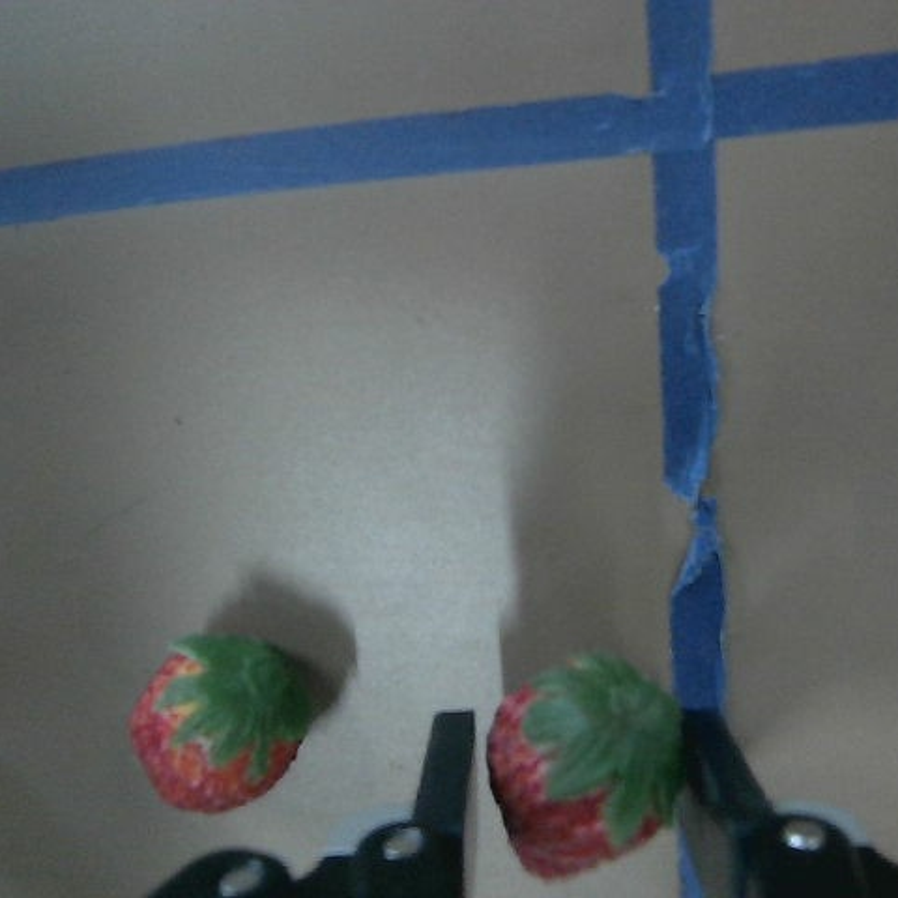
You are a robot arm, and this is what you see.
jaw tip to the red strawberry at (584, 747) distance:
32 millimetres
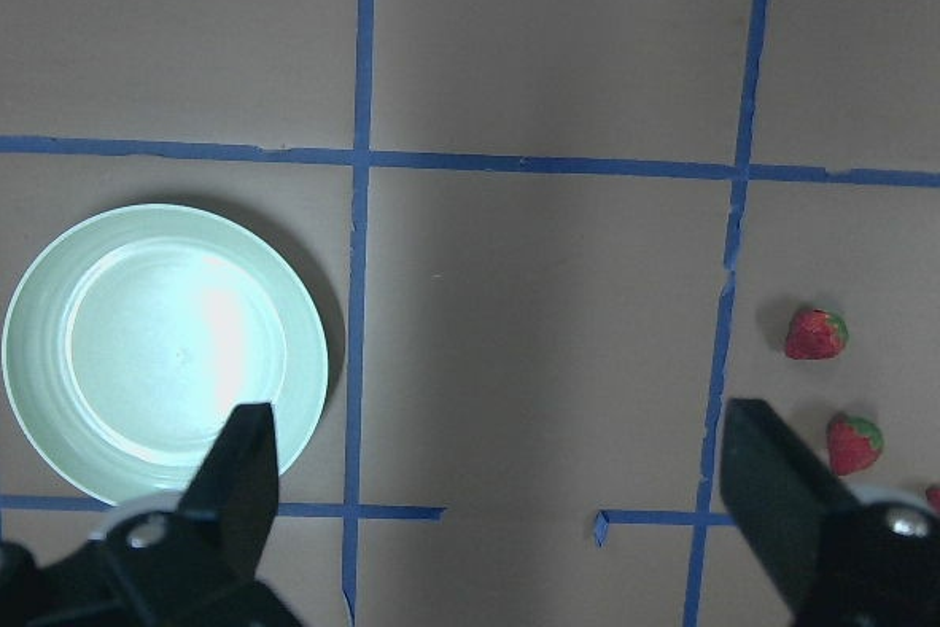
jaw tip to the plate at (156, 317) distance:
362 millimetres
